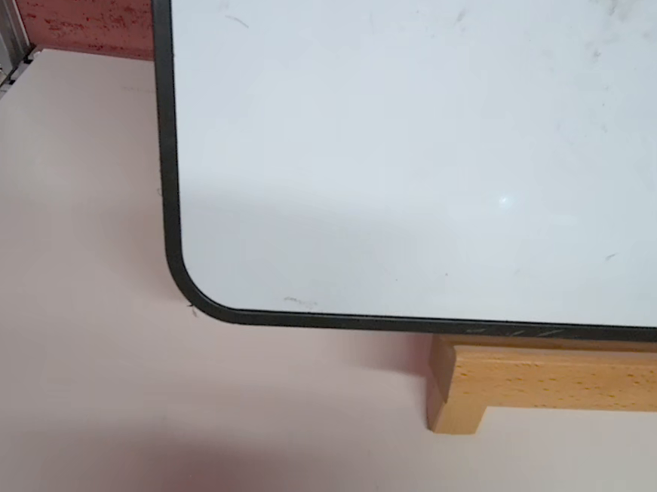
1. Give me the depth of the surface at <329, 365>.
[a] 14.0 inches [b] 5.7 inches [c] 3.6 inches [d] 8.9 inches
d
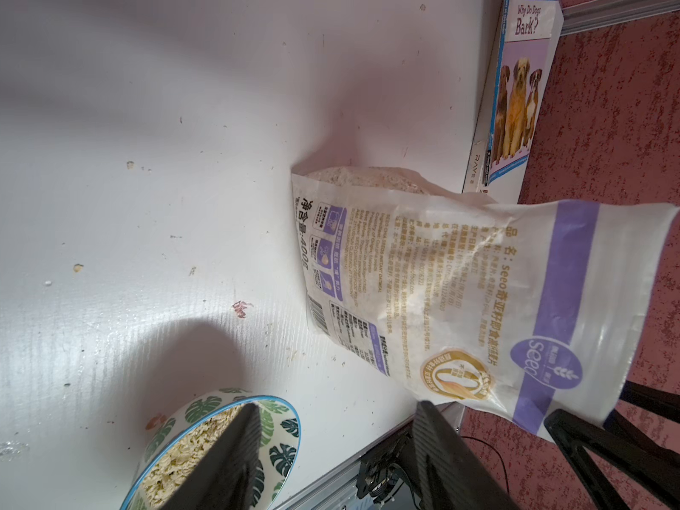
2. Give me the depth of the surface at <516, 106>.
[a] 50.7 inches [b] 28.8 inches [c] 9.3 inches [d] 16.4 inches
d
